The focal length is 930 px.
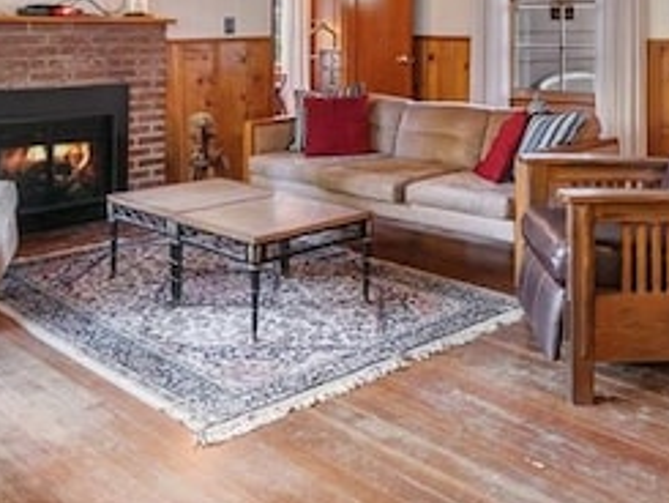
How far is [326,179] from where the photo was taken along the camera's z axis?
5.32 meters

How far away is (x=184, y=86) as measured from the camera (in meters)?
6.91

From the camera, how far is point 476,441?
2.78m

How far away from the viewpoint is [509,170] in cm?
479

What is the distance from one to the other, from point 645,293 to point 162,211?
215cm

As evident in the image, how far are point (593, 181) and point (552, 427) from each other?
1.45 metres

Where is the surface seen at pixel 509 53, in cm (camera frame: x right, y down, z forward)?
(127, -143, 655)

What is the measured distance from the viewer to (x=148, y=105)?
21.4 ft

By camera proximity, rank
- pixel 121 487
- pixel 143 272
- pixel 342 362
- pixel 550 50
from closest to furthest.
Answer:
1. pixel 121 487
2. pixel 342 362
3. pixel 143 272
4. pixel 550 50

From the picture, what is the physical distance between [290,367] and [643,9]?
365 cm

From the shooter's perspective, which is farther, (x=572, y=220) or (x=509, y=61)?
(x=509, y=61)

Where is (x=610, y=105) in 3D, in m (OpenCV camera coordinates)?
(1.80, -0.95, 5.86)

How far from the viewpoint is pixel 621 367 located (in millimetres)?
3354

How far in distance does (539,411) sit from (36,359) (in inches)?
72.9

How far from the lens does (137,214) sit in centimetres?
438

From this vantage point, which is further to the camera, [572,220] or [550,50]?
[550,50]

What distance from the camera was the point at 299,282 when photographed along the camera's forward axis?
4475 millimetres

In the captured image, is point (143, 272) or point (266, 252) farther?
point (143, 272)

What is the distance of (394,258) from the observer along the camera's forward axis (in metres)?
4.98

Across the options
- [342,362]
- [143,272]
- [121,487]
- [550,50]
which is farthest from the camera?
[550,50]

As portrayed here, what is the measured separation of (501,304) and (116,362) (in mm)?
1652

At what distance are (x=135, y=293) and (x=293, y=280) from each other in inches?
28.6

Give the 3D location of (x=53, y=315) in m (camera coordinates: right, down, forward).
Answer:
(-1.17, 0.26, 4.10)
